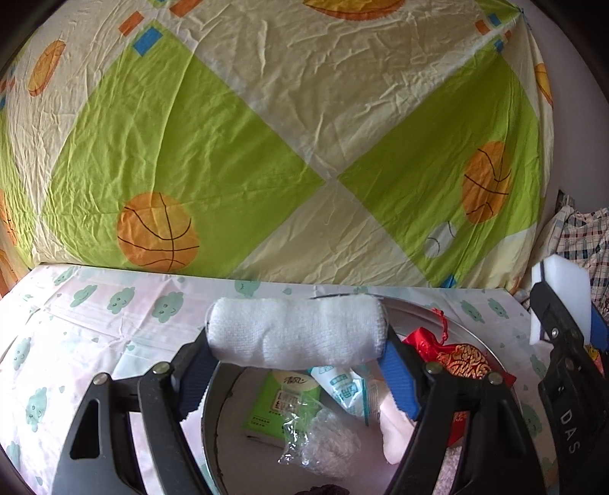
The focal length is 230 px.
[request] the green packet seen at (282, 404) vs the cloud-print tablecloth seen at (114, 312), which is further away
[reply] cloud-print tablecloth
[request] Give me the depth of the basketball-print sheet seen at (267, 152). Give it in inches. Just the number.
[reply] 9.9
[request] Let me check the distance from the red embroidered pouch seen at (463, 360) to the spot at pixel (257, 296). Give it in inches. Just the number.
[reply] 10.8
[request] How far away from the viewer does the red embroidered pouch seen at (463, 360) sit, in inches? Just the number.
[reply] 5.6
